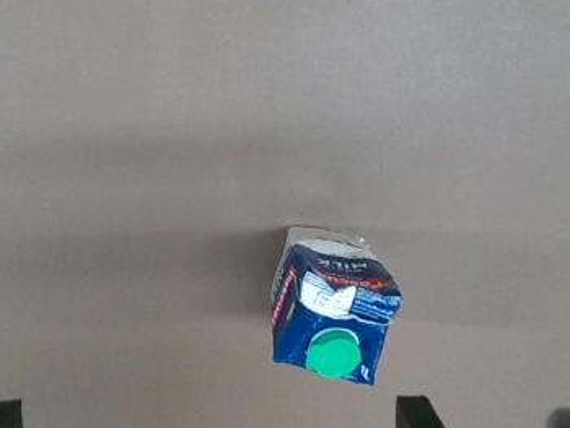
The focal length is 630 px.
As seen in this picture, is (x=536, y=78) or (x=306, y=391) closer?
(x=536, y=78)

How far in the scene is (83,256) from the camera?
1.987 ft

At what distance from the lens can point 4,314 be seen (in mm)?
621

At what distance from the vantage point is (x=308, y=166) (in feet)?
1.903

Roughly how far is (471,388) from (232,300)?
0.241m

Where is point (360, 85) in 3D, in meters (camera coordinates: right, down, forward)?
(0.067, -0.116, 0.564)

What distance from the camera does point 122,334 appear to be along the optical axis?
61.9 centimetres

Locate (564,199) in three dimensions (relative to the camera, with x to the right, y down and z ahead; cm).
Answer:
(24.9, -1.4, 57.6)

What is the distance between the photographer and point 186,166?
585 mm

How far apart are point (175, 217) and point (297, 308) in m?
0.229

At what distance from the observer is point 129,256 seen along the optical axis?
1.981 feet

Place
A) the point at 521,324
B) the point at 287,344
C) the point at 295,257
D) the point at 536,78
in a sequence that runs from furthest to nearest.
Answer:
the point at 521,324
the point at 536,78
the point at 295,257
the point at 287,344

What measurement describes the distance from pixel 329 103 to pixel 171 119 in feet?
0.479

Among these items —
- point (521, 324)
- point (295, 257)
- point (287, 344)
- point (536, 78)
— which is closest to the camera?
point (287, 344)

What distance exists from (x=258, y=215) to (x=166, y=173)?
0.094m

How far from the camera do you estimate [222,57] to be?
56.4cm

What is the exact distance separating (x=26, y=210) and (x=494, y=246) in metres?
0.442

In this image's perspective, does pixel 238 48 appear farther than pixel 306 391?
No

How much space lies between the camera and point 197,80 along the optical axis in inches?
22.39

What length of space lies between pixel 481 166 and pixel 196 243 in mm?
271

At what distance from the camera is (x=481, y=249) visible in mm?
588

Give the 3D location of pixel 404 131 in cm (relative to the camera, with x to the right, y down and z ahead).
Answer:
(10.7, -7.5, 57.0)
